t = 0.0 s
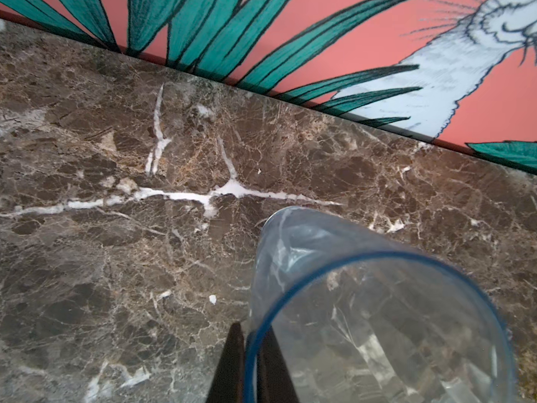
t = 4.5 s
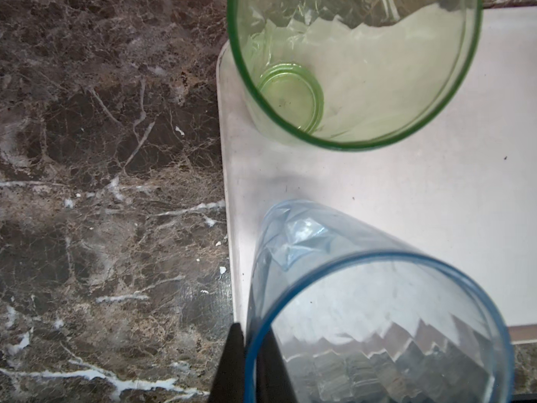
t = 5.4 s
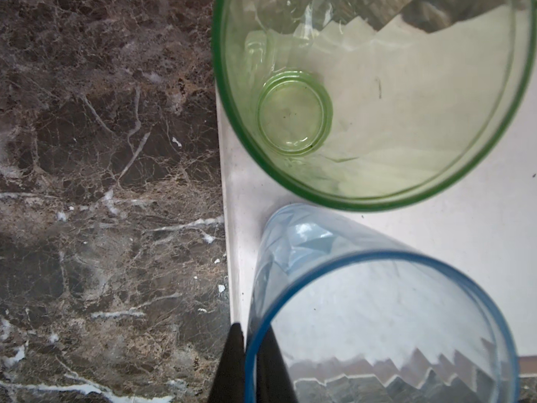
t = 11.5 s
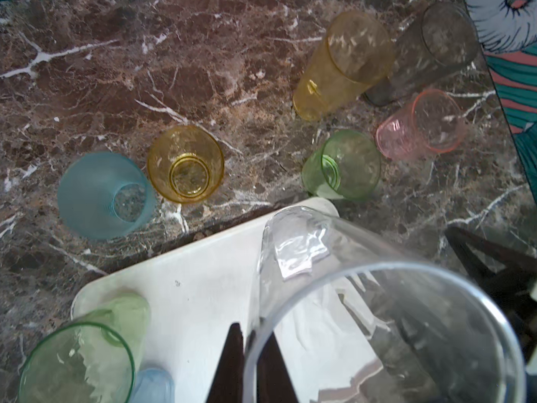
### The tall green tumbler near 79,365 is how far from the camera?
20.3 cm

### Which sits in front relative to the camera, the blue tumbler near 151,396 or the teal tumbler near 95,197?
the teal tumbler

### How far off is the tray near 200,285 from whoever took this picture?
35.9 cm

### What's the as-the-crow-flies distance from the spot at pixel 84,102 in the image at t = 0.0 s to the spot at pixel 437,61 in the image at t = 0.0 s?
27.1 cm

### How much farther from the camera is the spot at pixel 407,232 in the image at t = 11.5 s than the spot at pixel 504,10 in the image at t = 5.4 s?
38.2 cm

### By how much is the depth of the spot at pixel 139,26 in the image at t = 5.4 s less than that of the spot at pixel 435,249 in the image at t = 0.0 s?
8.4 cm

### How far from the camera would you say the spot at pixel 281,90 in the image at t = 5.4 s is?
20.0 cm

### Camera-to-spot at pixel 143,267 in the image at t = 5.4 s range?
22.0 cm

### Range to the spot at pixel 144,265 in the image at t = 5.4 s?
22.0 cm

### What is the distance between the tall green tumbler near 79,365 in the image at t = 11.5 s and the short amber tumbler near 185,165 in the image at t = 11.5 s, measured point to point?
24.0 cm

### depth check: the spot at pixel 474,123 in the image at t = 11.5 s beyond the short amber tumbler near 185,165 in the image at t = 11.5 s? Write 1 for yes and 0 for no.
1

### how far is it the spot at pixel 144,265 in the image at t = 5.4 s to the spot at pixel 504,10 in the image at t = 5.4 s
24.7 cm

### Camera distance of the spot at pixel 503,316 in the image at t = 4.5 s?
26.6 cm

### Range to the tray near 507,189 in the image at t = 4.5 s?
25.0 cm

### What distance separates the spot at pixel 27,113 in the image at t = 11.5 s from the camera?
31.9 cm

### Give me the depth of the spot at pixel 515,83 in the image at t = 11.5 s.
55.7 cm

